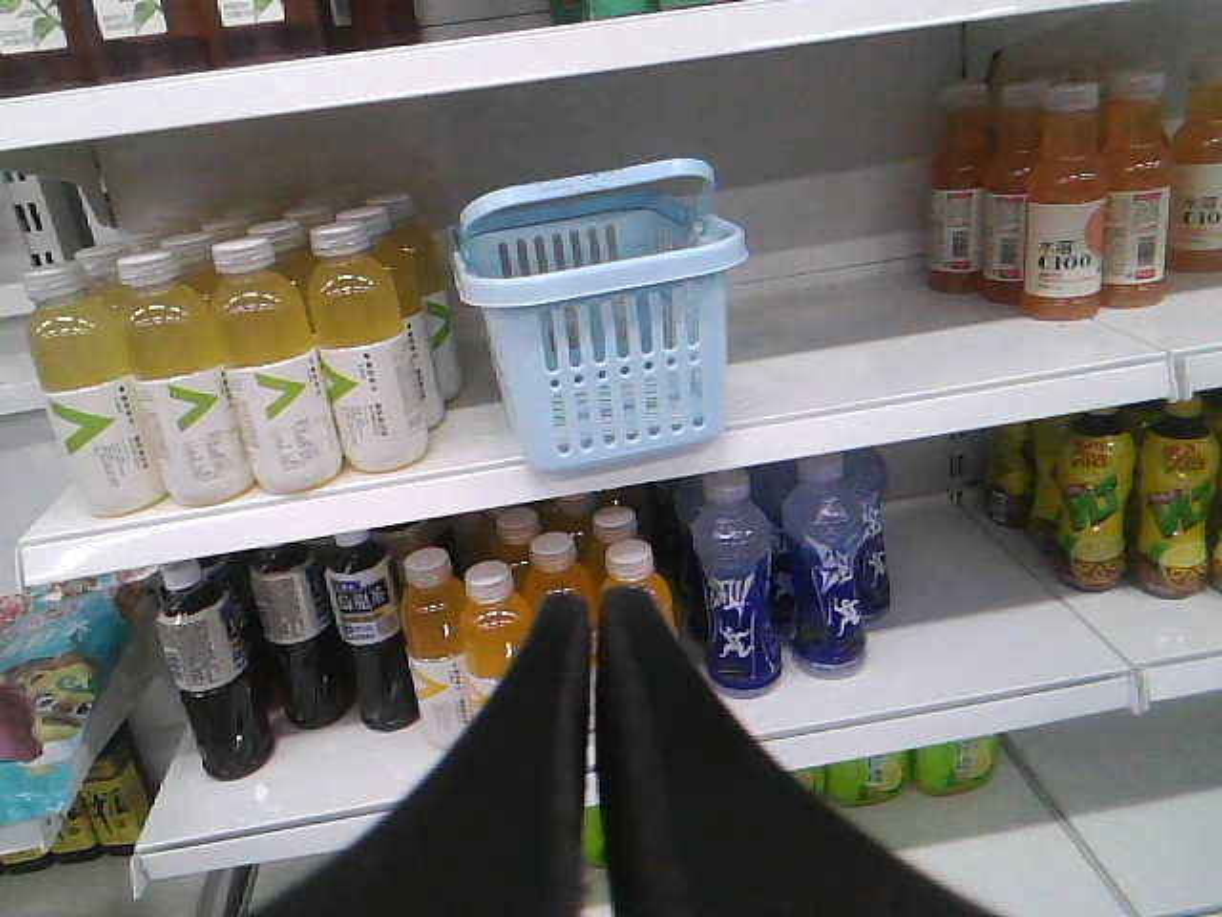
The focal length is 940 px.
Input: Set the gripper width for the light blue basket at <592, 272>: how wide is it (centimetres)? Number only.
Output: 16.1
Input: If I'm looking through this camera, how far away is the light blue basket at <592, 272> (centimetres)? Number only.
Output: 59.5
